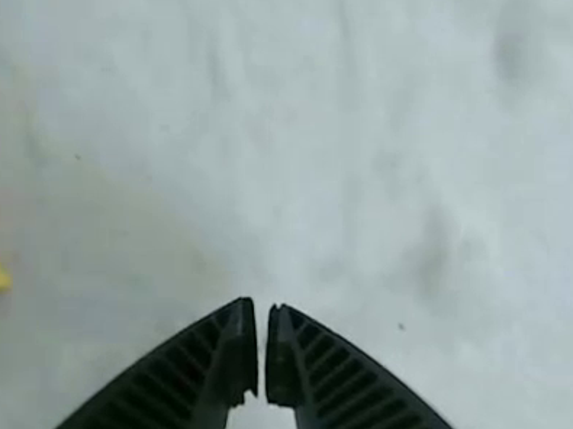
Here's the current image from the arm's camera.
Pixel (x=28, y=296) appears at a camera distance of 136 mm.
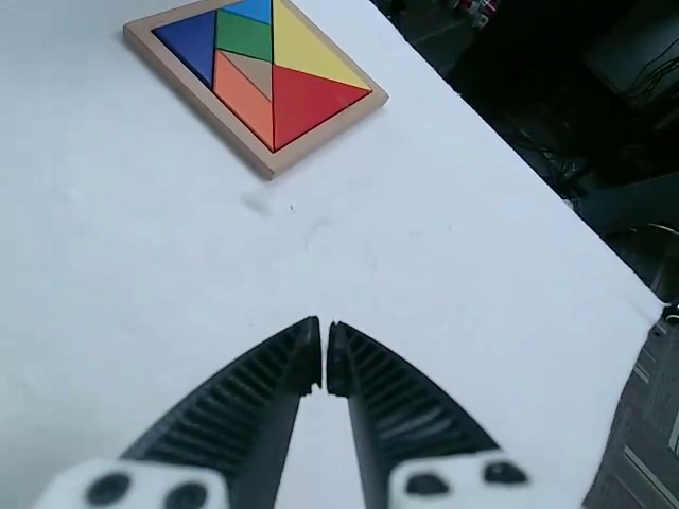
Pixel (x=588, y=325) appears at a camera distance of 330 mm.
